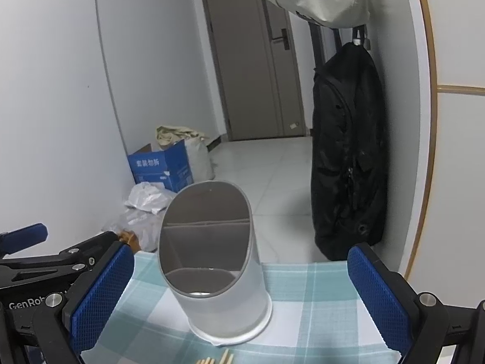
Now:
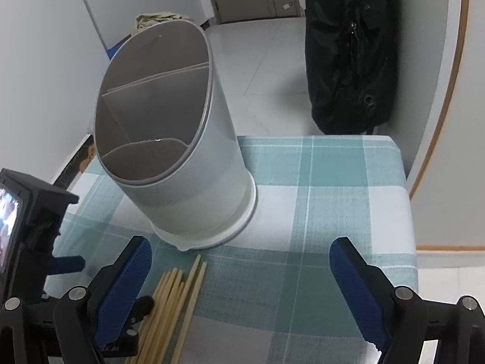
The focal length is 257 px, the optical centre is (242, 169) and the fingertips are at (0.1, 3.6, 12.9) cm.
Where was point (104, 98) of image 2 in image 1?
[165, 230]
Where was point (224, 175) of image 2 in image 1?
[253, 295]
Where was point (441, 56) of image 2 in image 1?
[413, 194]
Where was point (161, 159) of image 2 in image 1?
[211, 281]
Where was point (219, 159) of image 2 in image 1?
[252, 284]
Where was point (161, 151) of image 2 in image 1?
[213, 277]
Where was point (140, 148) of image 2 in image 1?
[196, 272]
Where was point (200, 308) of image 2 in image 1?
out of view
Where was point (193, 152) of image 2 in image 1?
[238, 281]
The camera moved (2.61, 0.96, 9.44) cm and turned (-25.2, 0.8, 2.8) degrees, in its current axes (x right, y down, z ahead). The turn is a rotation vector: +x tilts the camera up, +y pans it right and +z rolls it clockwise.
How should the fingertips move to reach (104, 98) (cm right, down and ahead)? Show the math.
Same point in image 1: (165, 230)
Lens distortion: too large to triangulate
Depth by eye ≈ 19.3 cm
Right of the camera ≈ -12.0 cm
Down from the camera ≈ -6.1 cm
Offset = (right, down, depth) - fingertips = (-12.0, -6.1, 19.3) - (0.1, 3.6, 12.9) = (-12.1, -9.7, 6.4) cm
Would closing now pinch that exact spot? no
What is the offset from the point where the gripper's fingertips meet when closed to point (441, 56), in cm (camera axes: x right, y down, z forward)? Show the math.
Same point in image 1: (413, 194)
Lens distortion: too large to triangulate
Depth by eye ≈ 17.8 cm
Right of the camera ≈ 19.6 cm
Down from the camera ≈ -11.1 cm
Offset = (right, down, depth) - fingertips = (19.6, -11.1, 17.8) - (0.1, 3.6, 12.9) = (19.5, -14.7, 4.9) cm
Would closing now pinch that exact spot? no
